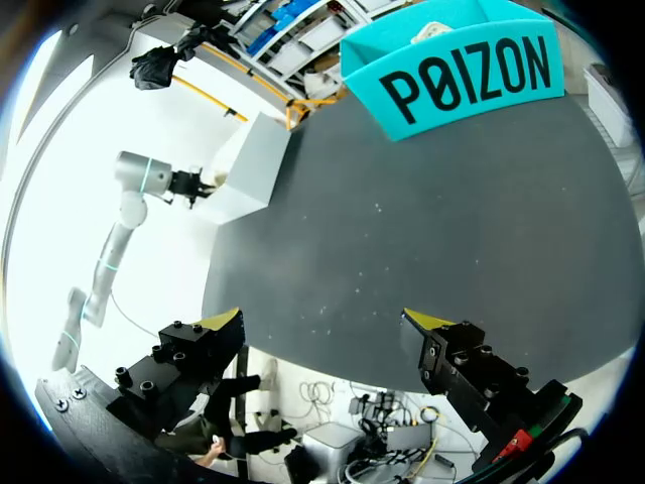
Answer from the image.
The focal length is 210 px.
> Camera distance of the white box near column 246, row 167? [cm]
about 53.1 cm
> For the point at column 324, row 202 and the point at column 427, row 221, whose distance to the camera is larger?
the point at column 324, row 202
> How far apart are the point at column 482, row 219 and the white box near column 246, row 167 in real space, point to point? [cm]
about 54.4 cm
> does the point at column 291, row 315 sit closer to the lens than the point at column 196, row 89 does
yes
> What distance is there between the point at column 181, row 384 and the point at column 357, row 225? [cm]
about 32.4 cm
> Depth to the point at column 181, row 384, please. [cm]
about 4.8 cm
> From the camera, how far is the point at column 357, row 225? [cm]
about 34.6 cm
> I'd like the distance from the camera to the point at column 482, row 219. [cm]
about 21.1 cm
